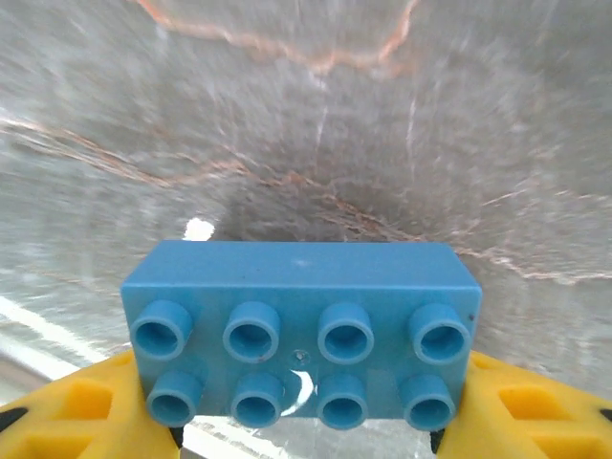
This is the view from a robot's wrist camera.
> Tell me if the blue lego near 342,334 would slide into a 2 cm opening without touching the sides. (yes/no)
no
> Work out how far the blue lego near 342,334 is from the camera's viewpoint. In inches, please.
approx. 2.7 in
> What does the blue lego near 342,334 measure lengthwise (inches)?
approx. 2.3 in
